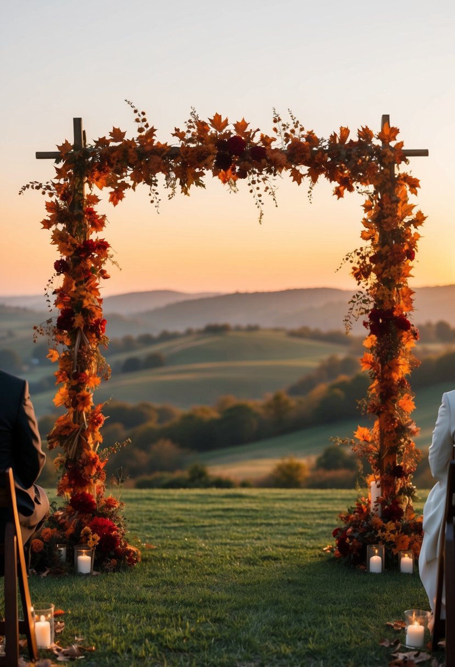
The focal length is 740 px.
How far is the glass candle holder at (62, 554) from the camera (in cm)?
571.5
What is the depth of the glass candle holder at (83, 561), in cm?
561.3
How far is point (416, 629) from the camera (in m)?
3.869
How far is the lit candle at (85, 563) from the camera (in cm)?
560.5
